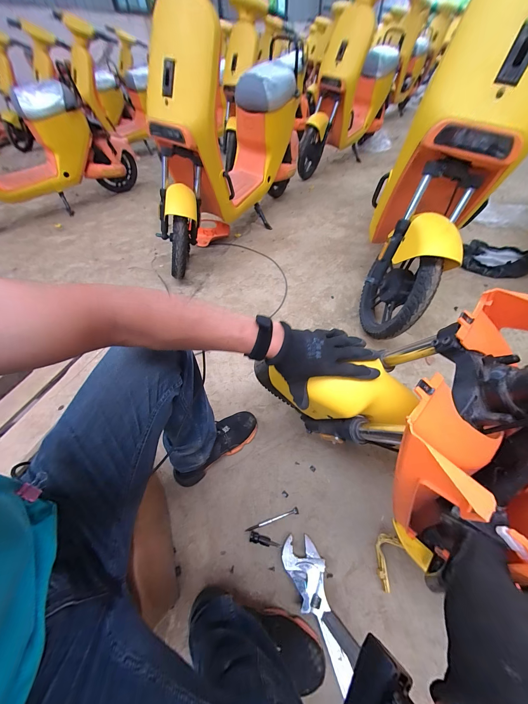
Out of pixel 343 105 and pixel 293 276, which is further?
pixel 343 105

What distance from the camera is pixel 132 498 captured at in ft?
1.233

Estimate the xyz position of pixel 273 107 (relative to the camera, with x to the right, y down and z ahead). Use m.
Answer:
(0.052, -1.338, 1.309)

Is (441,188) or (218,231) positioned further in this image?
(218,231)

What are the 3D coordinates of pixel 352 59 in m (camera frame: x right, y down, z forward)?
(0.610, -2.011, 1.644)

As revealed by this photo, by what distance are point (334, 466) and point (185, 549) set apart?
0.436 metres

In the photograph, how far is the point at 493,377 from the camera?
0.248 metres

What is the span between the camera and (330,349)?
0.379 metres

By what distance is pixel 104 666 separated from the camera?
0.870 feet

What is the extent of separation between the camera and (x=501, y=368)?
0.819 feet

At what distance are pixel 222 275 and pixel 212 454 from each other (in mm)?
970

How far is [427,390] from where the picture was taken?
250mm

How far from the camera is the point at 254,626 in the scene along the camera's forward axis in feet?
1.317

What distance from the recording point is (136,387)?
35.8cm

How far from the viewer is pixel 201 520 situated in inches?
24.67

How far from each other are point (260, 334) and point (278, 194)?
6.587 ft

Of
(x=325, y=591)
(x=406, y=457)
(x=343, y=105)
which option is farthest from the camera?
(x=343, y=105)

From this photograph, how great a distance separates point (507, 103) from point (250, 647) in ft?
3.958

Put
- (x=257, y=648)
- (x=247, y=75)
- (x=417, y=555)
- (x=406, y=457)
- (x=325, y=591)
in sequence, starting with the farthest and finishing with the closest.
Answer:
(x=247, y=75)
(x=325, y=591)
(x=417, y=555)
(x=257, y=648)
(x=406, y=457)

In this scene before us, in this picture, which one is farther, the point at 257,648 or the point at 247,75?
the point at 247,75

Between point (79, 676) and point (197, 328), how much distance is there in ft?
1.273

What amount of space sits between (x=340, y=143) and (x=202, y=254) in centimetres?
164.6

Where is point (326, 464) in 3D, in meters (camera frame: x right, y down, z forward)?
(0.181, 0.325, 0.689)
